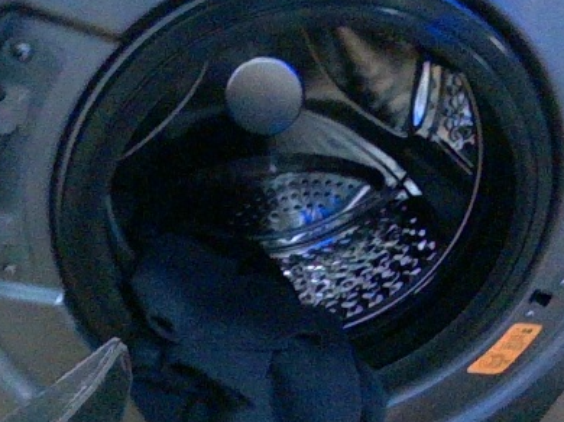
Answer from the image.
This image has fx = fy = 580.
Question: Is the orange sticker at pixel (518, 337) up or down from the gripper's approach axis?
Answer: down

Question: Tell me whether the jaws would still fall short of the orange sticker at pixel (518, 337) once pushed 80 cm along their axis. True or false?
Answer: false

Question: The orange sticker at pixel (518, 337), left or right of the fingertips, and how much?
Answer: right: 0.175 m

